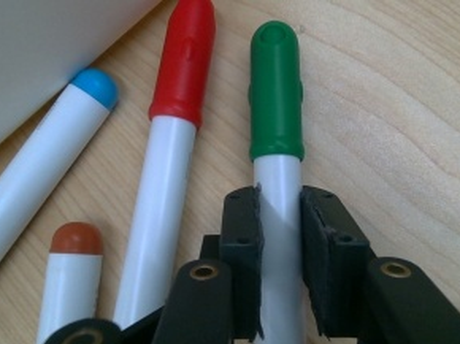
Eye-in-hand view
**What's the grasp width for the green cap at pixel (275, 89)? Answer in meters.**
0.014 meters

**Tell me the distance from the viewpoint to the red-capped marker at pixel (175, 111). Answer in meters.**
0.107 meters

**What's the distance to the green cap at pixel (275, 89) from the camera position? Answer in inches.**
3.5 inches

